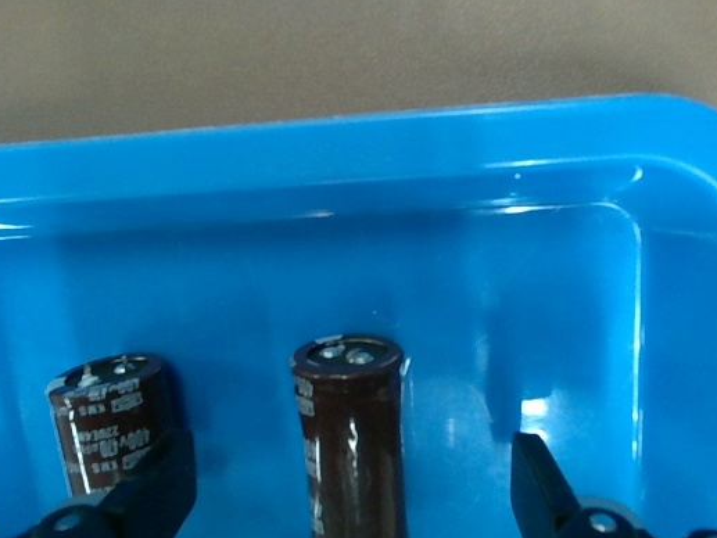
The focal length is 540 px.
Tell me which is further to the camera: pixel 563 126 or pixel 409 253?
pixel 409 253

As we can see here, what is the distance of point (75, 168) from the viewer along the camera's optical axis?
0.128 meters

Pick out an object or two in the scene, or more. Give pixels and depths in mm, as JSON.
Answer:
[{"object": "brown capacitor", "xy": [352, 454], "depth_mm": 135}]

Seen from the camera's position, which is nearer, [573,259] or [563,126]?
[563,126]

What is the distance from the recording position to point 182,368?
16.8 centimetres

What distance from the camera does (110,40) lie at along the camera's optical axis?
153mm

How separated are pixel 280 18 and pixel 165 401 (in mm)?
112

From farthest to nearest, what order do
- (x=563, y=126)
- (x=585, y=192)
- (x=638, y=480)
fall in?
(x=638, y=480) → (x=585, y=192) → (x=563, y=126)

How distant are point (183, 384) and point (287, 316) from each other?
4.1 cm

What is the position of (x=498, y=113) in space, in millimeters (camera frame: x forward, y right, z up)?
(111, 29, 33)

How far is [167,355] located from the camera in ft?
0.550

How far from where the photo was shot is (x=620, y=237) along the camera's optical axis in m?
0.140

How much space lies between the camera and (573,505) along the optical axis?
114 millimetres

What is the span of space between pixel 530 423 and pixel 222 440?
3.73 inches

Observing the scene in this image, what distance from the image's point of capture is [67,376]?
15.5 cm

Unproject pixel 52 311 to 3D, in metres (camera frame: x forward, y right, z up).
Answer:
(0.170, -0.094, -0.013)

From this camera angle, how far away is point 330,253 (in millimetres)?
153

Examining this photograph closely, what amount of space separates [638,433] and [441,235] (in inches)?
3.21
